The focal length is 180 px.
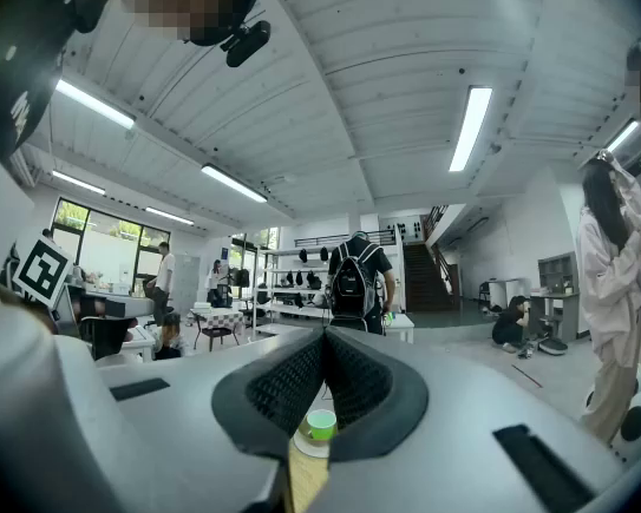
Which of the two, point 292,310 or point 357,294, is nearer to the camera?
point 357,294

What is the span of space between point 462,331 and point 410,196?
8.970 ft

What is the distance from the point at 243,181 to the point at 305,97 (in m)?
1.90

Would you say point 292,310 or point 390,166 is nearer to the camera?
point 390,166

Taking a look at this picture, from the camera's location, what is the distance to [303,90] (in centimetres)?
128.4

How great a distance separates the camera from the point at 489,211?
3225 mm

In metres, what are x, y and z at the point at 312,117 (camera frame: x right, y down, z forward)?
(-0.102, -1.519, 1.615)

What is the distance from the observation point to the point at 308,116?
5.256ft

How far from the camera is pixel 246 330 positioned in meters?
3.65

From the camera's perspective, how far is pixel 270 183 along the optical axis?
2.93m

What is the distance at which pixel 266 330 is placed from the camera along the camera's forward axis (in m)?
3.52

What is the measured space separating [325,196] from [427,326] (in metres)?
3.24

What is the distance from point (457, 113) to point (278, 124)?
207.0 cm

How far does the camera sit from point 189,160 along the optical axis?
6.265 ft

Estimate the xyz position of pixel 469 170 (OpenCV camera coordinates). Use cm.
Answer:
(247.4, -138.9, 220.4)

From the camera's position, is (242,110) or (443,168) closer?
(242,110)

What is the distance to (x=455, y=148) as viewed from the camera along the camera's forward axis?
143.7 cm

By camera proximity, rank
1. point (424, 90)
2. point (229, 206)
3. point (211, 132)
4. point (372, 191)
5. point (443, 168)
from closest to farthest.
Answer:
point (424, 90)
point (211, 132)
point (443, 168)
point (372, 191)
point (229, 206)

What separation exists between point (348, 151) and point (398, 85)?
933mm

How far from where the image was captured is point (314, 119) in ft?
5.42

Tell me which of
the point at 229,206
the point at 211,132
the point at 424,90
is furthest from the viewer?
the point at 229,206

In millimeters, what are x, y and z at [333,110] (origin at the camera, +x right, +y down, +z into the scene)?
(114, -1380, 1363)

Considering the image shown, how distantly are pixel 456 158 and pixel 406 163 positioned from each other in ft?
2.74
